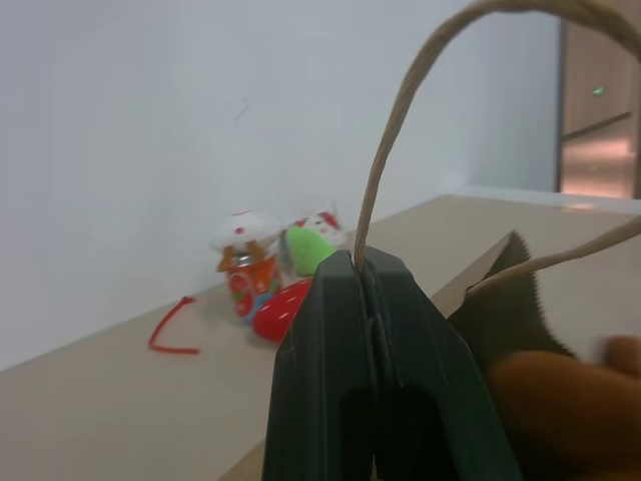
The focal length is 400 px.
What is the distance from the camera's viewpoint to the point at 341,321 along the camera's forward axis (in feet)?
0.22

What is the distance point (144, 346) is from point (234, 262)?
5.78 inches

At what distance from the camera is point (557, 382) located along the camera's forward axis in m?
0.10

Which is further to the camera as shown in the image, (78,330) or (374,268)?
(78,330)

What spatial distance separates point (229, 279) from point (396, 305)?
15.31 inches

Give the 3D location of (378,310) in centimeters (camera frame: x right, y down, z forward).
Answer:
(1.0, 1.2, 6.8)

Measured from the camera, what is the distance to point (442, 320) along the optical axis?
68 millimetres

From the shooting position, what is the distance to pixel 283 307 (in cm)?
39.6

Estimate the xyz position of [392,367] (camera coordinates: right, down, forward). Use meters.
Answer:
(0.011, 0.019, 0.060)

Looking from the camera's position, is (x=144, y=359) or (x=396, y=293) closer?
(x=396, y=293)

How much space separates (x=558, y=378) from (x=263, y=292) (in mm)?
360

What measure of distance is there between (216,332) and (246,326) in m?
0.04

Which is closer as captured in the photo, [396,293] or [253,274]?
[396,293]

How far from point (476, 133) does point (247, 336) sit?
67.9cm

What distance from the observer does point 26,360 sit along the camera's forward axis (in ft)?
1.50

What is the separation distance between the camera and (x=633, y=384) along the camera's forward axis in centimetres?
9.2

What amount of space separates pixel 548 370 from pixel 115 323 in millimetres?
520

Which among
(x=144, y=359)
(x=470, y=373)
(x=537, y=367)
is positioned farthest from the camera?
(x=144, y=359)

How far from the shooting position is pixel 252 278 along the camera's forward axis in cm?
43.2

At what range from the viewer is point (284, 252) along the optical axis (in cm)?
57.6

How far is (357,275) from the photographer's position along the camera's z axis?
3.07 inches

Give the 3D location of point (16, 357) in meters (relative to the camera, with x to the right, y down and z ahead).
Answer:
(-0.352, 0.132, 0.451)

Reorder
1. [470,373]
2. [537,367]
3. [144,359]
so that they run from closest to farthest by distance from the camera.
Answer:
[470,373] → [537,367] → [144,359]
